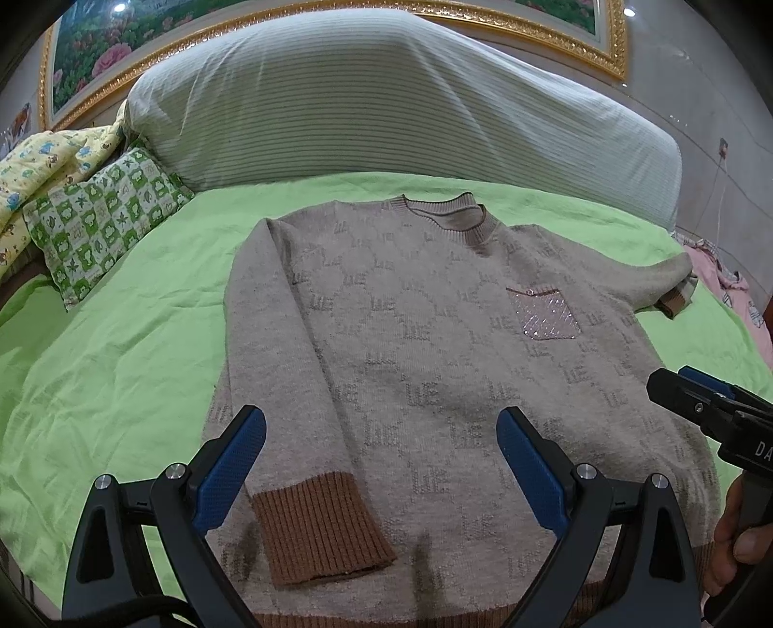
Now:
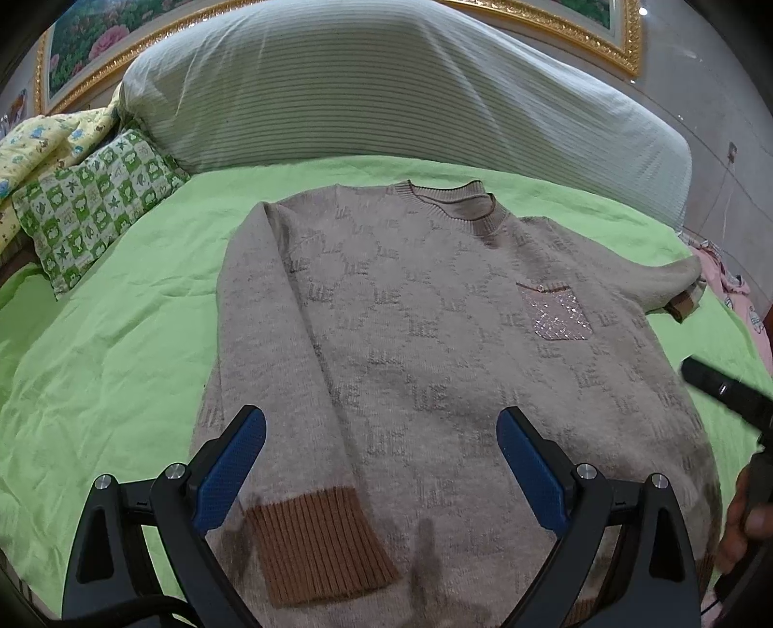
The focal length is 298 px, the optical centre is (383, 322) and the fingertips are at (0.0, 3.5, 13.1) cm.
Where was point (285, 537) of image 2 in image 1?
[288, 520]
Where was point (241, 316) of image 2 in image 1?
[248, 324]
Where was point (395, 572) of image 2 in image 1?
[391, 553]
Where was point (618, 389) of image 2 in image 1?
[606, 383]
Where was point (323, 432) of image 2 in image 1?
[324, 424]
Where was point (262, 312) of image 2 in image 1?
[267, 320]
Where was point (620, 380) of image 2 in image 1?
[609, 375]
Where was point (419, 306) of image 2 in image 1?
[413, 313]
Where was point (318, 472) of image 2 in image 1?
[319, 460]
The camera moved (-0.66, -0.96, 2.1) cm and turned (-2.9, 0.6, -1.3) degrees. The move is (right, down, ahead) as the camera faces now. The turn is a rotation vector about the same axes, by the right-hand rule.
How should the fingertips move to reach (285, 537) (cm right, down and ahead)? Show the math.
Same point in image 1: (288, 520)
Lens distortion: too large to triangulate
Estimated depth ≈ 13.5 cm
Right of the camera ≈ -5.8 cm
Down from the camera ≈ 12.7 cm
From the fingertips = (right, down, depth) − fingertips = (-5.8, 12.7, 13.5) − (0.0, 3.5, 13.1) = (-5.8, 9.2, 0.4) cm
Between the fingers? no
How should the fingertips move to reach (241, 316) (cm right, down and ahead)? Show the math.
Same point in image 1: (248, 324)
Lens distortion: too large to triangulate
Estimated depth ≈ 25.0 cm
Right of the camera ≈ -12.9 cm
Down from the camera ≈ -0.6 cm
From the fingertips = (right, down, depth) − fingertips = (-12.9, -0.6, 25.0) − (0.0, 3.5, 13.1) = (-12.9, -4.1, 11.9) cm
Between the fingers? no
